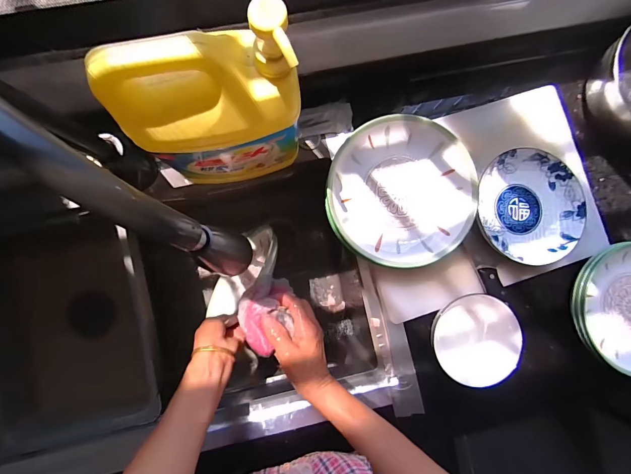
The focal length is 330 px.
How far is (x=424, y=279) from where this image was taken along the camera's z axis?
528 millimetres

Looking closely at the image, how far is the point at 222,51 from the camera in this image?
0.281 meters

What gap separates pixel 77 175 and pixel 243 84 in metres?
0.160

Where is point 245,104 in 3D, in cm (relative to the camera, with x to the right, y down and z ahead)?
(-6.5, -12.2, 30.5)

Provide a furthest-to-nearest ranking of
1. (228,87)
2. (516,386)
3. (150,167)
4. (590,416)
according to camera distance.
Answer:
(516,386)
(590,416)
(150,167)
(228,87)

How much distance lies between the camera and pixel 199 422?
15.45 inches

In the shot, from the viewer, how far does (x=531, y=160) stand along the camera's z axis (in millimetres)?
528

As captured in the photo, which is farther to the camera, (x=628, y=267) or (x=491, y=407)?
(x=491, y=407)

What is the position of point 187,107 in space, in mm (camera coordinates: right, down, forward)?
(-125, -127, 324)

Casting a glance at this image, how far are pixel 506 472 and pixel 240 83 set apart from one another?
72.61 inches

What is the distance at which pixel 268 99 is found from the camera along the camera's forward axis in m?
0.310

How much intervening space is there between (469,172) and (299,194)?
34.1 centimetres

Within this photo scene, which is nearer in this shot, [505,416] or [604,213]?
[604,213]

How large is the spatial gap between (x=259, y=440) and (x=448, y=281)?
1.288ft

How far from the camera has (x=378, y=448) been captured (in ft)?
1.265

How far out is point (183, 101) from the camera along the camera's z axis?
31.9cm

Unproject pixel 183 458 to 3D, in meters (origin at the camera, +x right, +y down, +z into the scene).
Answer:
(-0.143, 0.239, 0.358)

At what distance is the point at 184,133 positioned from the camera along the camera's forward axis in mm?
315

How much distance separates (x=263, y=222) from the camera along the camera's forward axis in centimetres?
70.6

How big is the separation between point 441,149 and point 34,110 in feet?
1.628

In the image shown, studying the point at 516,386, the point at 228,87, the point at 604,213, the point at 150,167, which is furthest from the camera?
the point at 516,386

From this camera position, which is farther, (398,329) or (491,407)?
(491,407)

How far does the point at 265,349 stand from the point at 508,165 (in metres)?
0.470
